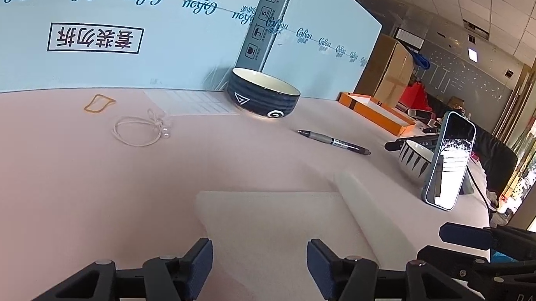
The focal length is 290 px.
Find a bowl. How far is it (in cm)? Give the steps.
Pixel: (262, 94)
Edges: (228, 81), (294, 106)
Apparent span = √((294 - 228)² + (106 - 81)²) = 71 px
Real span ≈ 10.6 cm
Depth = focal length × real span / apparent span = 290 × 10.6 / 71 = 43.3 cm
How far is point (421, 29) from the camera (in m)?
5.136
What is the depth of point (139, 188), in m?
0.211
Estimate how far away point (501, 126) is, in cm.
426.9
